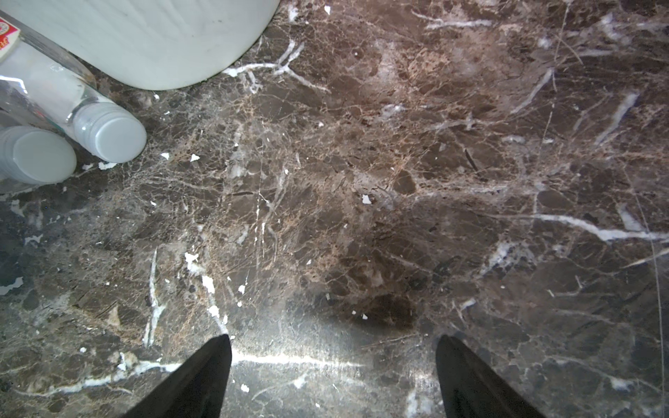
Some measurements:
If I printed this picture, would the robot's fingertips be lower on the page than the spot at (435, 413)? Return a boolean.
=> false
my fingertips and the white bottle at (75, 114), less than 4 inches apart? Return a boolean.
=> false
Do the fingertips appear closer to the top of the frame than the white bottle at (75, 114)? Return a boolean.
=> false
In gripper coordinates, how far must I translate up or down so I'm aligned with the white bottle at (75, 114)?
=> up: 2.9 inches
